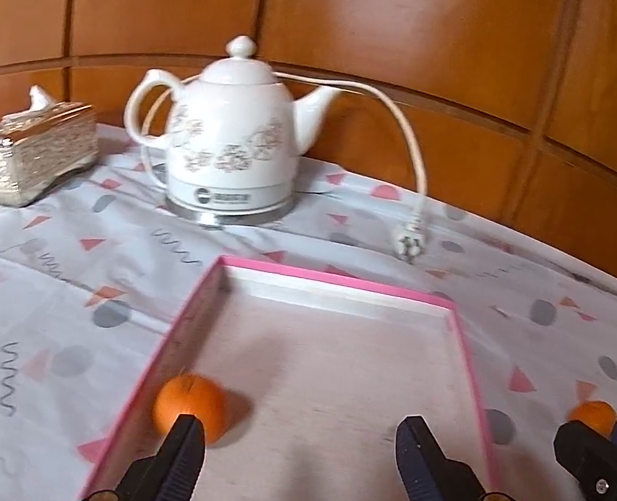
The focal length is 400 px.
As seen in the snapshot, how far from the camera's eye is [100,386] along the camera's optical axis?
0.700 ft

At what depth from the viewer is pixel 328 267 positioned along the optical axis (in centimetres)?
36.0

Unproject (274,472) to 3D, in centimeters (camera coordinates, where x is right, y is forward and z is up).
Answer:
(-1.7, 18.2, -11.2)

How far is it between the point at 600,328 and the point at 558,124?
10.09 inches

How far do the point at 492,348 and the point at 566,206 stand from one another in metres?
0.30

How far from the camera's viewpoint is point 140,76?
56.8cm

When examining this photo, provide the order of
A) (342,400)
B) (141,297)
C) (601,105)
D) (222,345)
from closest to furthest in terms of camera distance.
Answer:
1. (342,400)
2. (222,345)
3. (141,297)
4. (601,105)

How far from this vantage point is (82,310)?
0.27 m

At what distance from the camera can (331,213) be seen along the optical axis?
476mm

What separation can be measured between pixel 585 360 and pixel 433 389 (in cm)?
20.6

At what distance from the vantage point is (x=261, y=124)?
38.3 centimetres

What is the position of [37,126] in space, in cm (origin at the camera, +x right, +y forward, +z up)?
(-33.2, 40.5, 16.9)

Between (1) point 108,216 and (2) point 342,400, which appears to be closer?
(2) point 342,400

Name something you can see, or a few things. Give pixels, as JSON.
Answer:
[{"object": "round orange tangerine", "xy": [189, 406]}, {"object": "shallow pink-rimmed cardboard tray", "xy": [470, 357]}]

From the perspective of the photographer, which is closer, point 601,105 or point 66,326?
point 66,326

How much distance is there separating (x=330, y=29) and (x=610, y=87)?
1.202 ft

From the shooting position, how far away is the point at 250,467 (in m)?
0.18

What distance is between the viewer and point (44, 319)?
254mm
